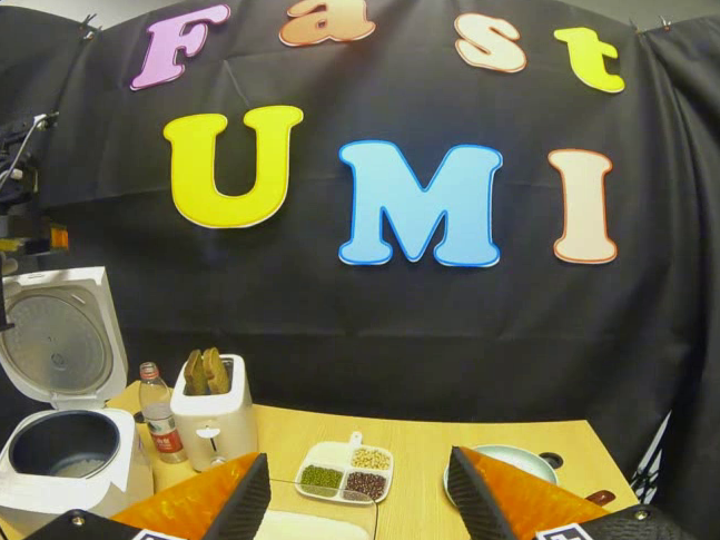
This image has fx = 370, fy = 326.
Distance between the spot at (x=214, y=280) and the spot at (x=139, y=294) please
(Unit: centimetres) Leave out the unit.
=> 23.4
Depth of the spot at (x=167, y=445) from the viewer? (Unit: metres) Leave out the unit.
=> 0.493
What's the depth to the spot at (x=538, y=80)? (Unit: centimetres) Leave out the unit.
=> 69.8
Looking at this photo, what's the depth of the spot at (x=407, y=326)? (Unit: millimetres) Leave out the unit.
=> 783
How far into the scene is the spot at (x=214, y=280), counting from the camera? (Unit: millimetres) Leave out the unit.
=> 794
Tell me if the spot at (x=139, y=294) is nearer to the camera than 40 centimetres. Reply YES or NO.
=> NO
